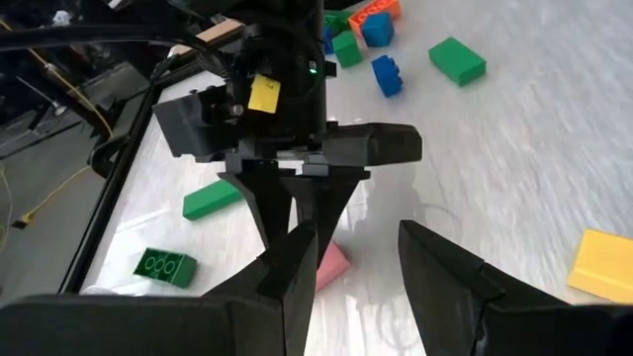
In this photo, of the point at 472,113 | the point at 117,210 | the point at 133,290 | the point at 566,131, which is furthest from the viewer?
the point at 117,210

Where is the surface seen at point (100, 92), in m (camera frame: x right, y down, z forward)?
(-2.004, -0.817, 2.902)

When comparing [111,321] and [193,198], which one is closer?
[111,321]

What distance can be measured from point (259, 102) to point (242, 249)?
0.198 meters

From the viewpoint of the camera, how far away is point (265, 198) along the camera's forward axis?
0.814 ft

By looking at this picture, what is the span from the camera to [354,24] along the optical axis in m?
0.435

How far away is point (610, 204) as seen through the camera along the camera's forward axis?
221mm

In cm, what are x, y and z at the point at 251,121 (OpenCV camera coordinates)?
(-3.8, -3.4, 18.1)

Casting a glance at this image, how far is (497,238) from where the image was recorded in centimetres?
23.9

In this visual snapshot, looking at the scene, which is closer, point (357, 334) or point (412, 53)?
point (357, 334)

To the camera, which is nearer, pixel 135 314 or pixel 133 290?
pixel 135 314

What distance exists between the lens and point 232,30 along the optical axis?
60.6cm

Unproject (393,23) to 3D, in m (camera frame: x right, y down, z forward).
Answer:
(0.102, -0.218, 0.439)

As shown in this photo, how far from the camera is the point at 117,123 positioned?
280.0 cm

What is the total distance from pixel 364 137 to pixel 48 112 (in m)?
4.613

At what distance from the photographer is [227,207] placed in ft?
1.231

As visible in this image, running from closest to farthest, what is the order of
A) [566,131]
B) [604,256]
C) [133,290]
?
[604,256], [566,131], [133,290]

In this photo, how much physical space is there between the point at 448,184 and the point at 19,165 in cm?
415.6

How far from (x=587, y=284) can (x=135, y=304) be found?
248 mm

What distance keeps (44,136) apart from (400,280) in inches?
164.98

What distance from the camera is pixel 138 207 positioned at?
1.469ft

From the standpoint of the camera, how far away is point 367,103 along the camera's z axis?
0.374 m
